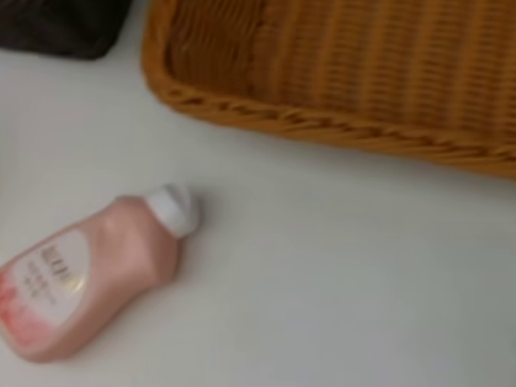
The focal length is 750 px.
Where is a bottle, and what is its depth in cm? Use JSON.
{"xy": [53, 297], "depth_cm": 37.8}
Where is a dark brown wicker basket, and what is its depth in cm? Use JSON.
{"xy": [70, 17], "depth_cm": 38.7}
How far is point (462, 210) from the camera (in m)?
0.411
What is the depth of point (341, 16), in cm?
44.8
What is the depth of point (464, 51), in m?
0.434
